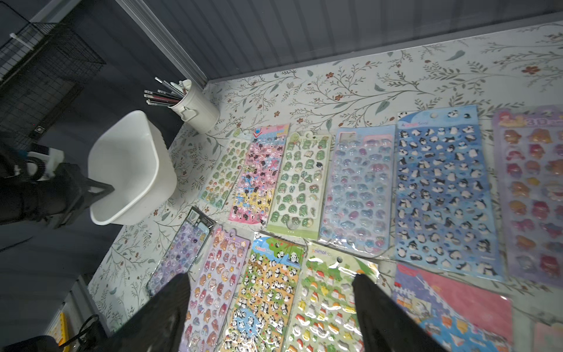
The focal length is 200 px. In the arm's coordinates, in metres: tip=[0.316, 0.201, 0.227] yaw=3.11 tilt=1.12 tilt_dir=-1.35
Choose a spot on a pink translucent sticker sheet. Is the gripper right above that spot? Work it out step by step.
Pink translucent sticker sheet: pixel (255, 187)
Going straight down, the gripper lands at: (349, 305)
Gap right in the image ≈ -0.148 m
Gap up in the image ≈ 0.196 m
Image right, in the arm's axes = (cos(yaw), sin(yaw)) = (cos(3.11), sin(3.11)) = (-1.000, 0.032)
Image up, in the arm's axes = (-sin(yaw), cos(yaw)) = (-0.032, -1.000)
Move = gap right × image right + gap up × image up = -0.148 × (-1.000, 0.032) + 0.196 × (-0.032, -1.000) = (0.142, -0.201) m
Goal = tip + move = (0.316, 0.201) + (0.142, -0.201) = (0.458, 0.000) m
Length of the move = √(0.142² + (-0.201)²) = 0.246 m
Lined up (within 0.02 m)? 0.246 ≥ 0.02, so no
